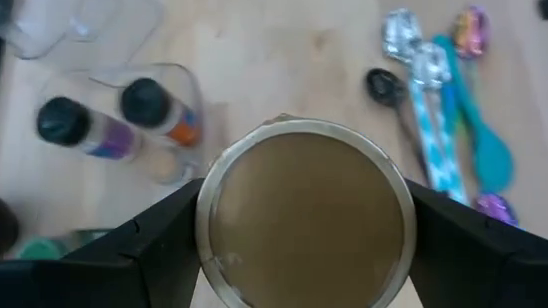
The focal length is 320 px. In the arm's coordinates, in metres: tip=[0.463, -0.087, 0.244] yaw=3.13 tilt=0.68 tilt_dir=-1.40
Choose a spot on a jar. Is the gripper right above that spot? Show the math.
Jar: at (304, 213)
Going straight down, the gripper lands at: (294, 187)
Error right in the image ≈ 0.003 m
Error up in the image ≈ -0.010 m
Image right, in the arm's axes = (cos(yaw), sin(yaw)) = (cos(3.13), sin(3.13)) = (-1.000, 0.012)
Image up, in the arm's axes = (-sin(yaw), cos(yaw)) = (-0.012, -1.000)
Move = error right × image right + error up × image up = 0.003 × (-1.000, 0.012) + (-0.010) × (-0.012, -1.000) = (-0.003, 0.010) m
New position = tip + move = (0.463, -0.087) + (-0.003, 0.010) = (0.460, -0.077) m
Distance to move = √((-0.003)² + 0.010²) = 0.010 m
Lined up (within 0.02 m)? 0.010 < 0.02, so yes
